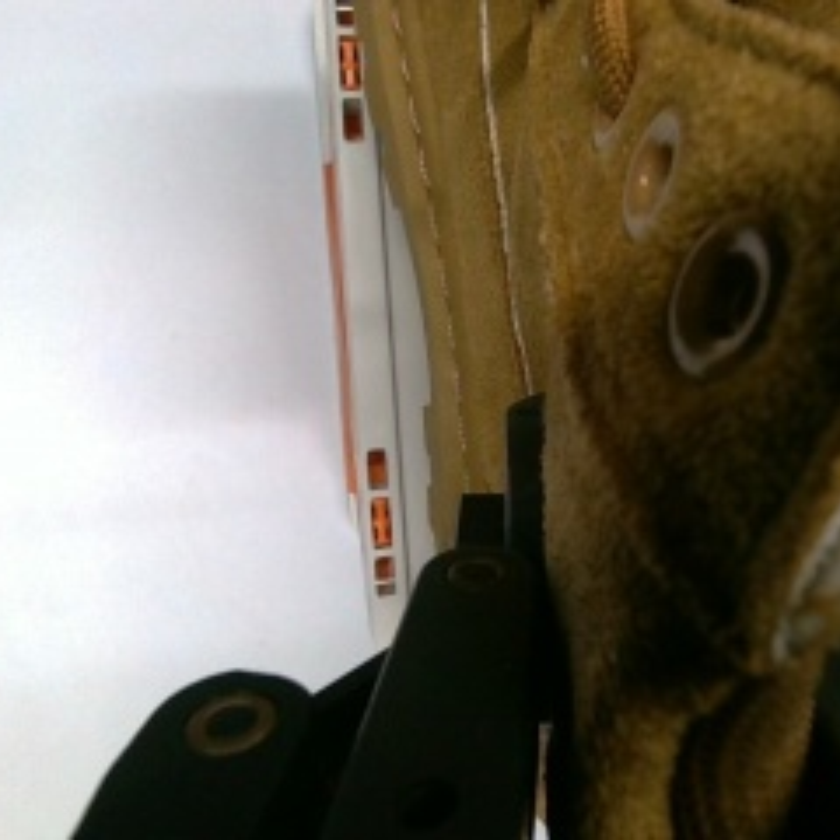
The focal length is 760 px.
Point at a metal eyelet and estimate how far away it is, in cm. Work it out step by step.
Location: (733, 274)
Opposite edges: (691, 376), (754, 228)
Size in the image = sqrt((754 - 691)^2 + (376 - 228)^2) = 161 px
Actual size: about 1.2 cm
Depth = focal length * actual size / size in the image = 760 * 1.2 / 161 = 5.7 cm
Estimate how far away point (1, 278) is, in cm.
31.1
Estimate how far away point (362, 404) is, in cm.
18.1
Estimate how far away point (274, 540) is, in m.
0.34
